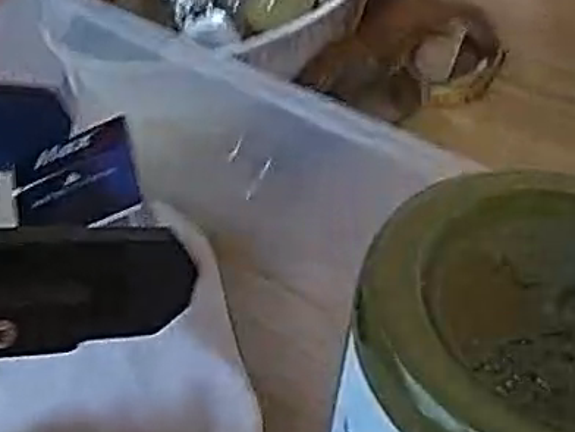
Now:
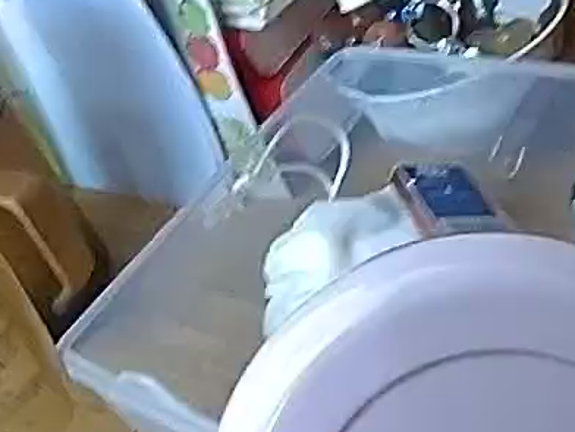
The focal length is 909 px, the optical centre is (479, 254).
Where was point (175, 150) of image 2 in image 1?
out of view
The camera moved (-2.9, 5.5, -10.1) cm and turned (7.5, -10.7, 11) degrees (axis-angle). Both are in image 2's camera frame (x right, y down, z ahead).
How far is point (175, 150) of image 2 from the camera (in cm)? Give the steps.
In image 1: out of view, so can't triangulate
Depth by eye ≈ 40.3 cm
